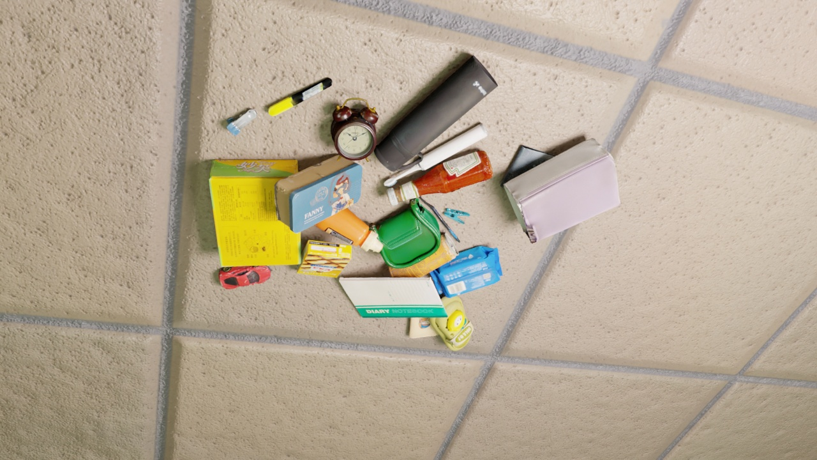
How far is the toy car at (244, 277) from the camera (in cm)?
122.9
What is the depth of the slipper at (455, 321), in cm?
136.8
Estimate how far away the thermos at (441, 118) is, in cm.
105.0
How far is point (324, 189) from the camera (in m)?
1.02
